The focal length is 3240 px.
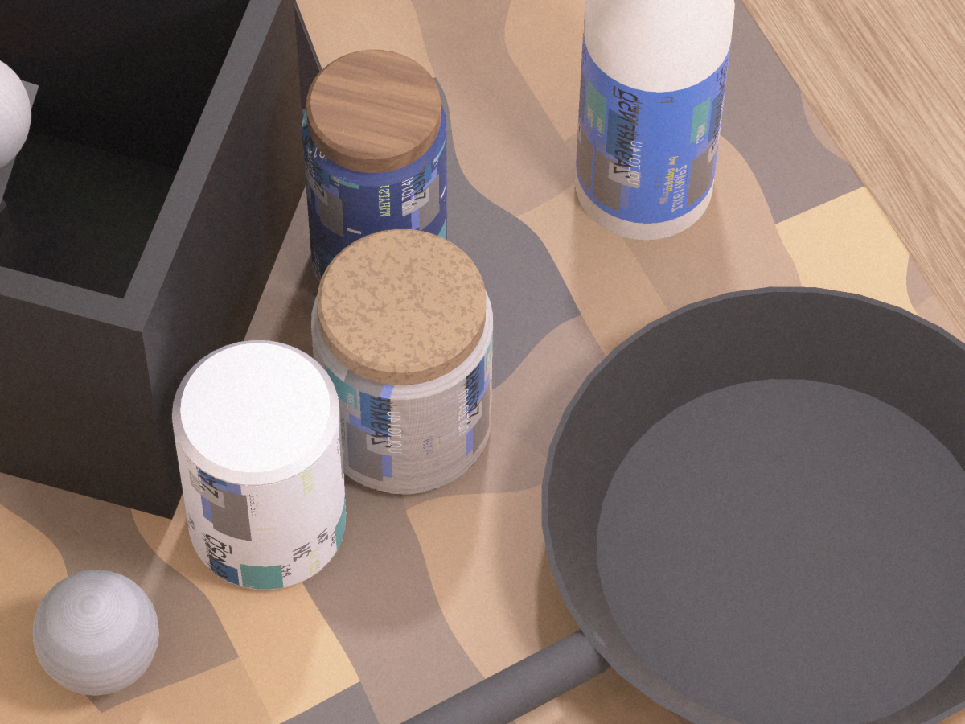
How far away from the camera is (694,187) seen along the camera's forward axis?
1.582 m

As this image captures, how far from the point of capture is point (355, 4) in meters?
1.682

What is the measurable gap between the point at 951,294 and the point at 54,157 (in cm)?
119.2

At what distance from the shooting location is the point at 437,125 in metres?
1.485

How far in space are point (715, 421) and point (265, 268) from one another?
23.2cm

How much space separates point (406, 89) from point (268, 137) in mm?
74

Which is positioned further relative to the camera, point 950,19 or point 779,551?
point 950,19

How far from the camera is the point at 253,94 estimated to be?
4.812 feet

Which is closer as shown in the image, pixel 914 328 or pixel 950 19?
pixel 914 328

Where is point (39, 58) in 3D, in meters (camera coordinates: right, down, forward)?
(-0.215, -0.148, 1.576)

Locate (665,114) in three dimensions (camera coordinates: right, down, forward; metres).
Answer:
(0.086, -0.116, 1.517)

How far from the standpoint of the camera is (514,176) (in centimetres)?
162.8

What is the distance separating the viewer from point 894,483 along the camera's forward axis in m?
1.535

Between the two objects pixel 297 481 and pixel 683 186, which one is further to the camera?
pixel 683 186

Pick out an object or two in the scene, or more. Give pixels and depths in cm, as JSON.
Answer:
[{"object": "can", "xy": [260, 463], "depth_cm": 141.7}]

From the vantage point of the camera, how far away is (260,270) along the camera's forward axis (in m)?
1.573

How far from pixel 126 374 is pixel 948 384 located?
395 mm

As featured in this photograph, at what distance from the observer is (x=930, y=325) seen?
60.31 inches
